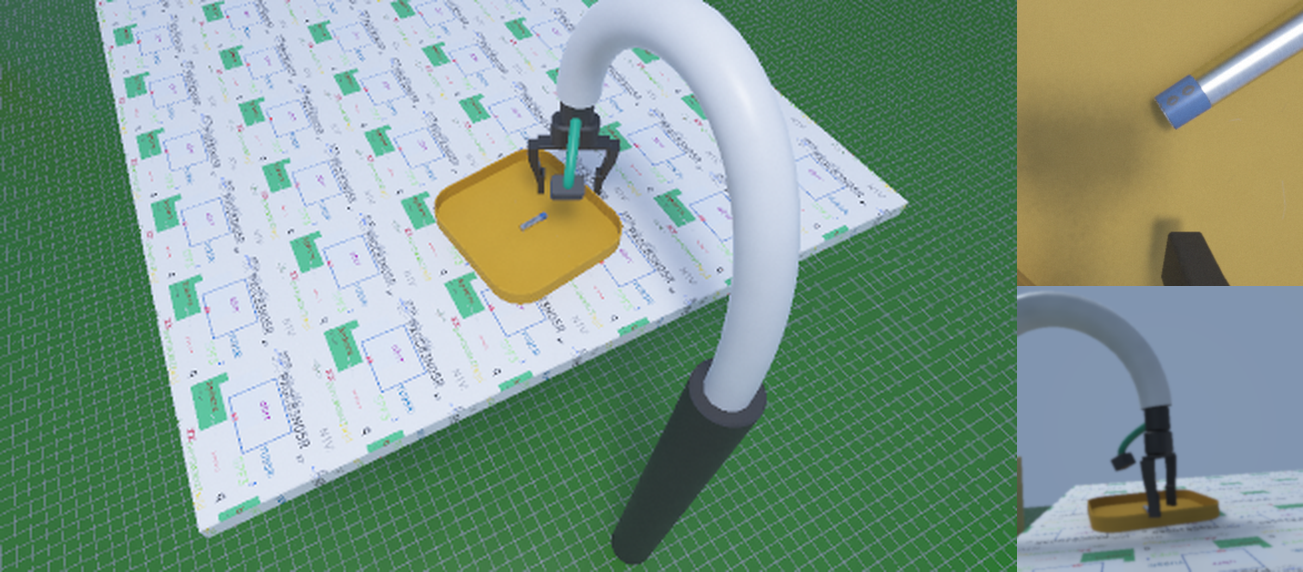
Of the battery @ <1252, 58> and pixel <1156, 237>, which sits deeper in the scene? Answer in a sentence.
In terms of distance to the camera, between the battery @ <1252, 58> and pixel <1156, 237> the larger belongs to pixel <1156, 237>.

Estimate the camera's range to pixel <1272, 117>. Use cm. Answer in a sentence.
Relative to the camera, pixel <1272, 117> sits at a depth of 10.6 cm.

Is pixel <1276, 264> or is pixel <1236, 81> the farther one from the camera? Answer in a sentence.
Between pixel <1276, 264> and pixel <1236, 81>, the one lying at greater depth is pixel <1276, 264>.

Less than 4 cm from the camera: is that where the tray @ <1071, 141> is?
no

